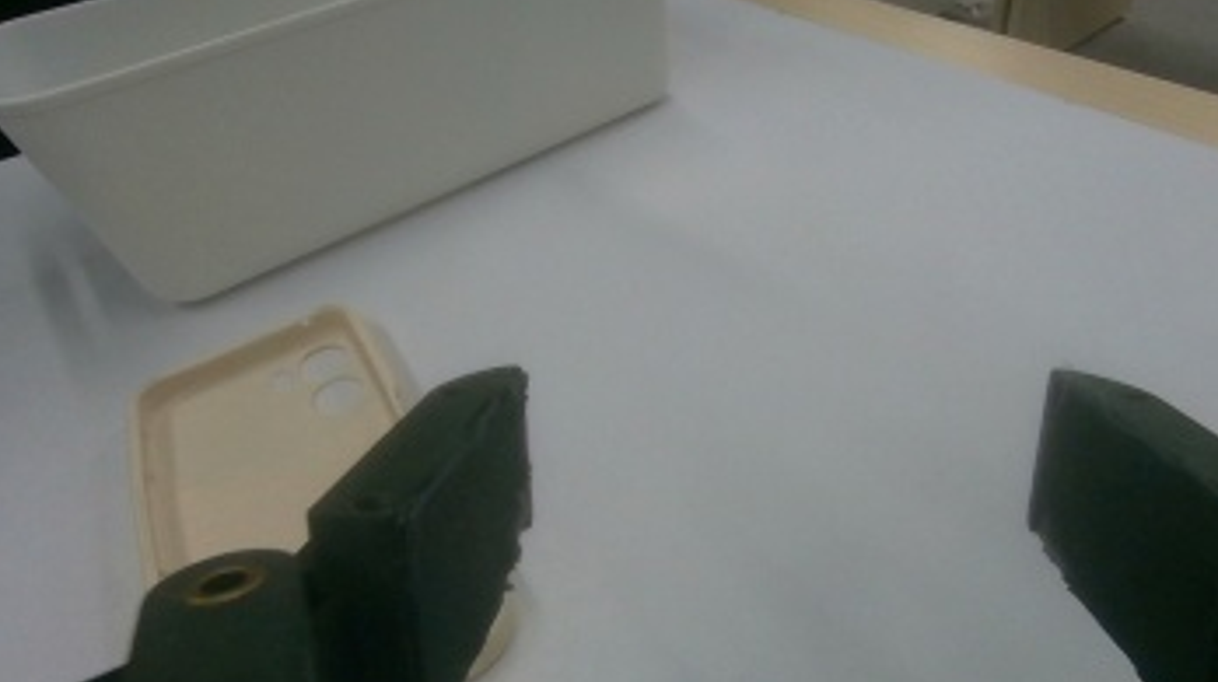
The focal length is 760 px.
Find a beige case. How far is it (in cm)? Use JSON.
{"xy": [236, 452], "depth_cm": 25.2}
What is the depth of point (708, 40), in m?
0.459
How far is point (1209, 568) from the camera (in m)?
0.068
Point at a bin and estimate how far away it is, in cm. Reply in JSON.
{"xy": [327, 103], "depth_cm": 29.7}
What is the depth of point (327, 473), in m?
0.243
